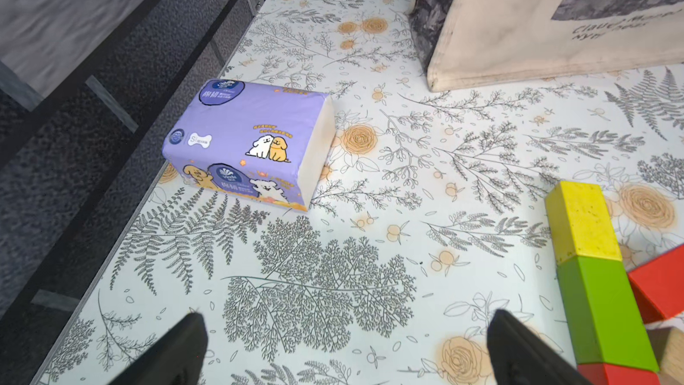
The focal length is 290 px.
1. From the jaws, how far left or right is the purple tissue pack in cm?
Estimate: 8.0 cm to the left.
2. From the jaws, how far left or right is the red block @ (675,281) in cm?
Estimate: 22.1 cm to the right.
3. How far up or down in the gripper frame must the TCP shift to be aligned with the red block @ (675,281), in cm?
Shift 6.6 cm down.
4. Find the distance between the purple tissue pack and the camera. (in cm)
Its depth is about 24.7 cm.
